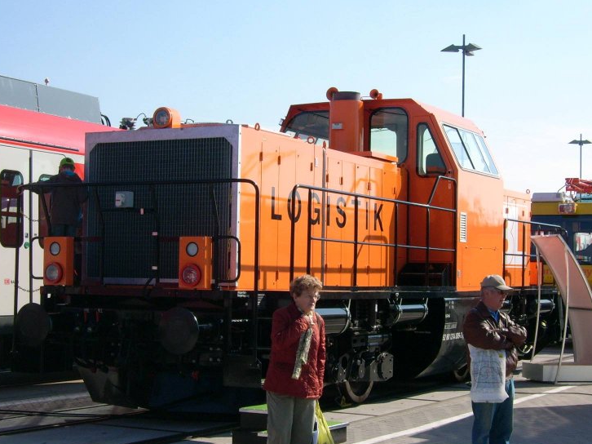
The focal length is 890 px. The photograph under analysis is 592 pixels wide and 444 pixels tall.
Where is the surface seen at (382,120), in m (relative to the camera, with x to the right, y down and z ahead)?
(1.20, -1.40, 12.32)

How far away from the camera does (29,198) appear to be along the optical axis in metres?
12.3

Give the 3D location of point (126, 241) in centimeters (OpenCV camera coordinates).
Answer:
(-187, 22, 985)

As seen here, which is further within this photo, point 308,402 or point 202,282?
point 202,282

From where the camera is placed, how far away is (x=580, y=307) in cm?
1387

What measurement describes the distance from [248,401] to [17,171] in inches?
202

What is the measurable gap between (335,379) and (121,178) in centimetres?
331

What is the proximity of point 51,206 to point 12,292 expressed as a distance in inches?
106

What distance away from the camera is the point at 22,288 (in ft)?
40.8

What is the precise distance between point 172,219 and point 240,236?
888mm

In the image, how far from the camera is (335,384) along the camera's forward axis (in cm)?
1046

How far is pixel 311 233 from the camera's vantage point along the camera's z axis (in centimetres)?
954

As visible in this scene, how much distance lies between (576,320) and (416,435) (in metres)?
5.88

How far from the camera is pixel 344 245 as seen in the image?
10926 millimetres

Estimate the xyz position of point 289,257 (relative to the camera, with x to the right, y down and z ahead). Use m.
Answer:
(-0.07, 0.40, 9.98)

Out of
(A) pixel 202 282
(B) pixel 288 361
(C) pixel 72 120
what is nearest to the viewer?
(B) pixel 288 361

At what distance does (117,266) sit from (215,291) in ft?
5.37

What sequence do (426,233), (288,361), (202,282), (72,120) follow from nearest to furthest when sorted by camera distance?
(288,361) < (202,282) < (426,233) < (72,120)

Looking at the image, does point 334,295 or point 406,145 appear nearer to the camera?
point 334,295

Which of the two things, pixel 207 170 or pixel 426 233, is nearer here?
pixel 207 170

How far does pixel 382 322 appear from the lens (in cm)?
1101

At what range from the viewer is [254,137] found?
9.53 metres

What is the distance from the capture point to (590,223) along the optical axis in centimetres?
2114
